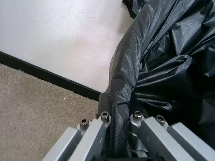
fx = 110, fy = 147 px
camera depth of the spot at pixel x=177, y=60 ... 16.8 cm.
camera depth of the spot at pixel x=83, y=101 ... 58.1 cm.
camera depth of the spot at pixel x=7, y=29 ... 43.4 cm.
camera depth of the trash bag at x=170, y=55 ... 17.3 cm.
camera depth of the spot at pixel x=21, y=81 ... 49.3 cm.
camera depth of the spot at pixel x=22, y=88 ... 47.8 cm.
